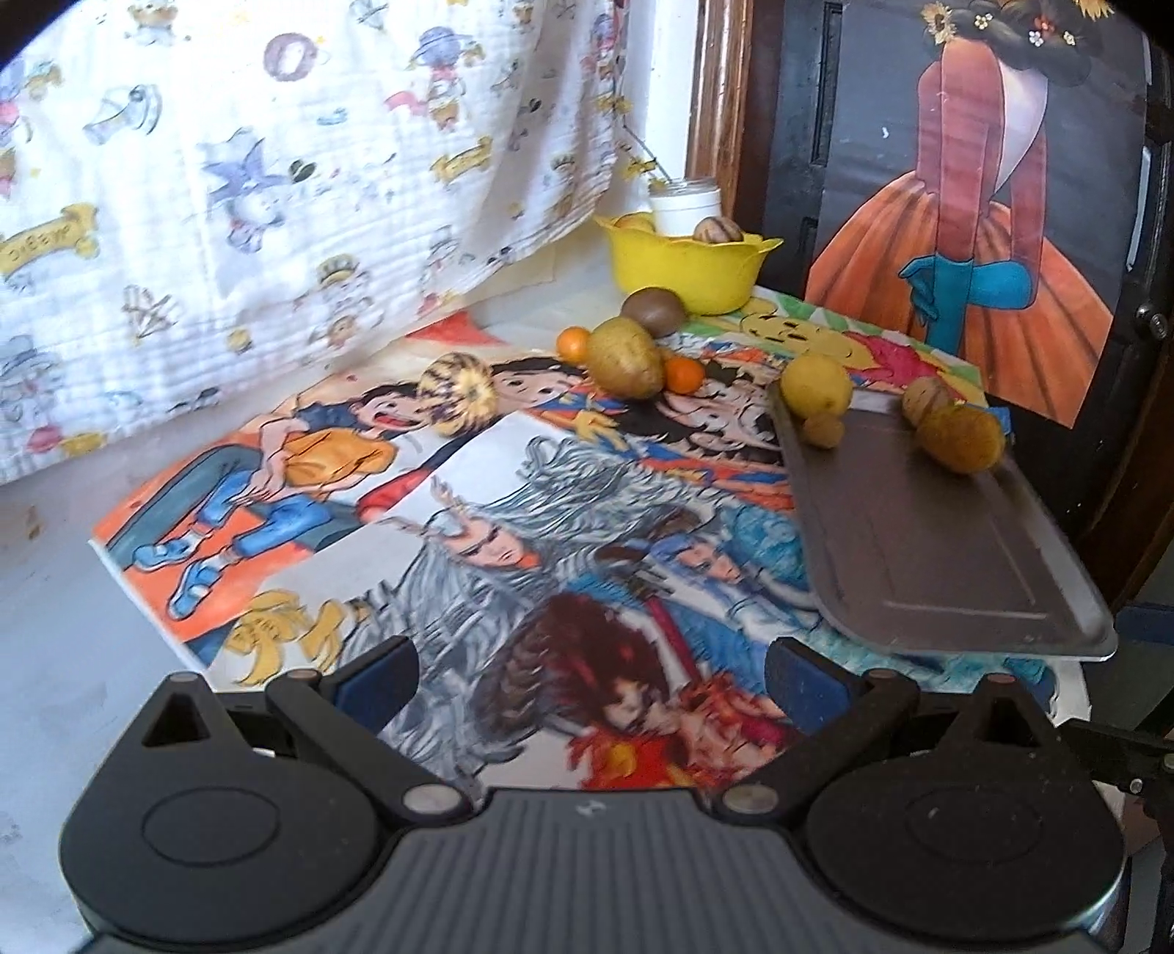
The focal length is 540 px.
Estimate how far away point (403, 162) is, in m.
0.30
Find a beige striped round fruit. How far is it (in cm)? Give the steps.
Location: (454, 385)
Opposite edges: (448, 353), (464, 433)
Apparent size = √((464 − 448)² + (433 − 353)²) = 82 px
True size ≈ 4.9 cm
Distance from the camera = focal length × true size ÷ apparent size = 540 × 4.9 ÷ 82 = 32.3 cm
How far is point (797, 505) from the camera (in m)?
0.28
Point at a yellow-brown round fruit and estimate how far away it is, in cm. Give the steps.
Location: (625, 365)
Opposite edges: (593, 379), (654, 345)
Apparent size = √((654 − 593)² + (379 − 345)²) = 70 px
True size ≈ 5.2 cm
Distance from the camera = focal length × true size ÷ apparent size = 540 × 5.2 ÷ 70 = 40.1 cm
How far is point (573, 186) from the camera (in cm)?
50.5
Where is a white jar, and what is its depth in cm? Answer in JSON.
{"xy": [682, 203], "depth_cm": 51.2}
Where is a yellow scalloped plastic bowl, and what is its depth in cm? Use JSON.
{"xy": [715, 279], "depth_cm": 53.9}
